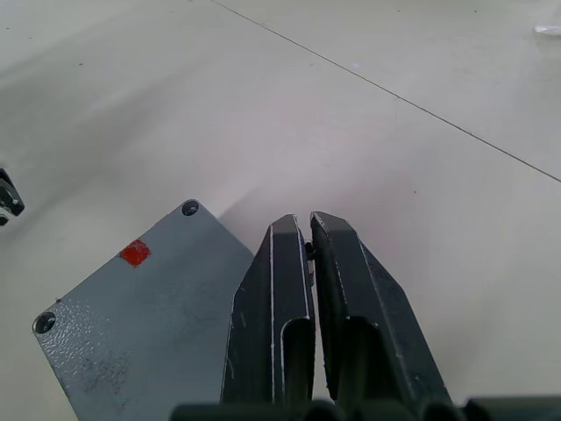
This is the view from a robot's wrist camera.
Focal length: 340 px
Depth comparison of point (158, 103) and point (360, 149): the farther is point (158, 103).
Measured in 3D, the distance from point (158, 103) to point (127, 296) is 18.5cm.
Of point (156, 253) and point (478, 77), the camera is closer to point (156, 253).
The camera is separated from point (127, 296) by 12.4cm.
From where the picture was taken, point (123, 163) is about 23.4cm away.
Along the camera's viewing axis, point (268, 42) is 28.8cm out.
